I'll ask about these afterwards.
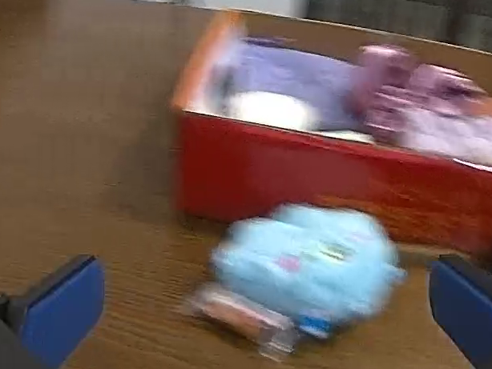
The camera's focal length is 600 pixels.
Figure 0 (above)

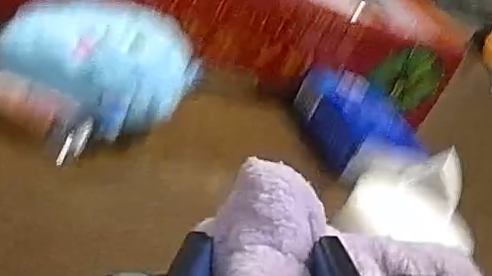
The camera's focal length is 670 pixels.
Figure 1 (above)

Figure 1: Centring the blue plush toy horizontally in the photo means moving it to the right.
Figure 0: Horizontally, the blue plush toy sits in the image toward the right.
